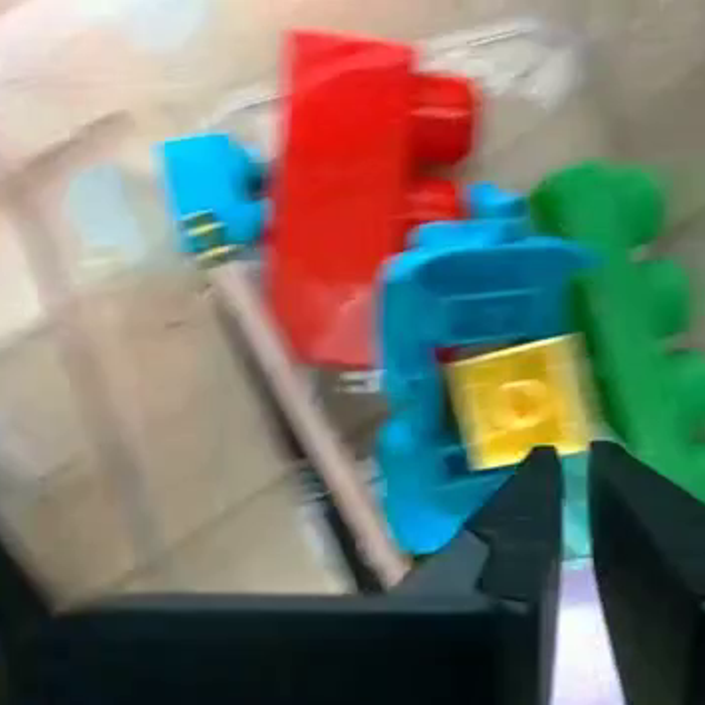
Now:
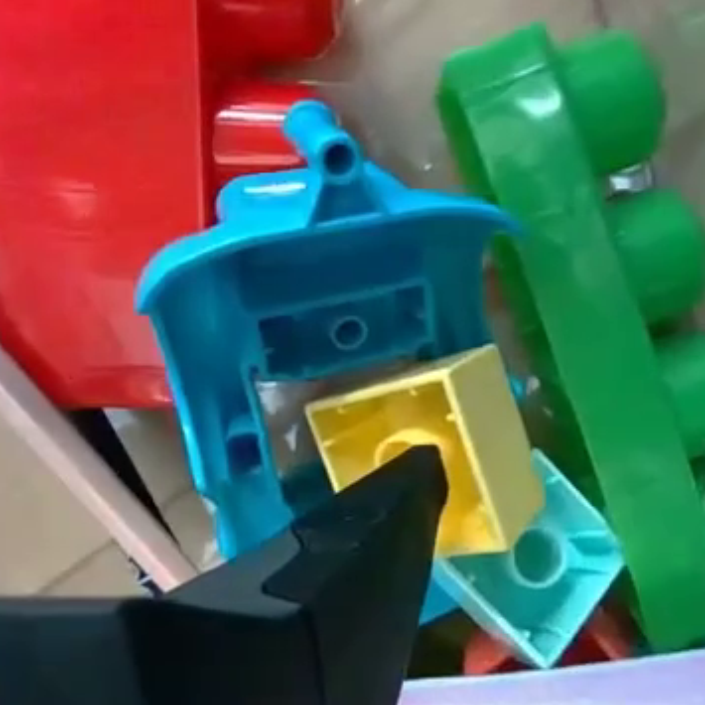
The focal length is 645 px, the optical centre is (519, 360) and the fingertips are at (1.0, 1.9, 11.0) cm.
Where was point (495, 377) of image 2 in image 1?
[575, 353]
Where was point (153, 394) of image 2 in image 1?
[356, 357]
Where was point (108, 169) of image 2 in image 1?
[345, 219]
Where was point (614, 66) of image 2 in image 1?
[640, 185]
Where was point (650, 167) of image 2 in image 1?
[656, 248]
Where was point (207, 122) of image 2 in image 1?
[400, 198]
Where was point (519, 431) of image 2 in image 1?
[587, 389]
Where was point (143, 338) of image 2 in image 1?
[357, 320]
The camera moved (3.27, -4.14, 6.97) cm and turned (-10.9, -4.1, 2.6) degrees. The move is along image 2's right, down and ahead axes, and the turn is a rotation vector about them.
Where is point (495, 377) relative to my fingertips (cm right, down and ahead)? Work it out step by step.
Match in image 1: (575, 353)
Lens distortion: small
Without the rotation = (575, 353) rotated by (10.9, 4.1, -2.6) degrees = (620, 224)
Parallax in y = 224 - 377 = -153 px
Pixels from centre = 224 - 360 = -136 px
Depth = (focal length · move down - pixels from centre · move ahead) / parallax = (645 · (-4.14) - (-136) · 6.97) / (-153) = (-2670.3 - (-947.92)) / (-153) = -1722.38 / (-153) = 11.3 cm
Right of the camera = (x - centre x) · depth / focal length = (495 - 519) · 11.3 / 645 = -0.4 cm
Down from the camera = (y - centre y) · depth / focal length = (377 - 360) · 11.3 / 645 = 0.3 cm
From the fingertips = (right, down, depth) - fingertips = (-0.4, 0.3, 11.3) - (1.0, 1.9, 11.0) = (-1.4, -1.6, 0.3) cm
Between the fingers? maybe
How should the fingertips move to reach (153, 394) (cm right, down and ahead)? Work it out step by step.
Match in image 1: (356, 357)
Lens distortion: small
Without the rotation = (356, 357) rotated by (10.9, 4.1, -2.6) degrees = (399, 240)
Parallax in x = 399 - 153 = 246 px
Pixels from centre = 399 - 519 = -120 px
Depth = (focal length · move right - pixels from centre · move ahead) / parallax = (645 · 3.27 - (-120) · 6.97) / 246 = (2109.15 - (-836.4)) / 246 = 2945.55 / 246 = 12.0 cm
Right of the camera = (x - centre x) · depth / focal length = (153 - 519) · 12.0 / 645 = -6.8 cm
Down from the camera = (y - centre y) · depth / focal length = (394 - 360) · 12.0 / 645 = 0.6 cm
From the fingertips = (right, down, depth) - fingertips = (-6.8, 0.6, 12.0) - (1.0, 1.9, 11.0) = (-7.8, -1.3, 1.0) cm
Between the fingers? no
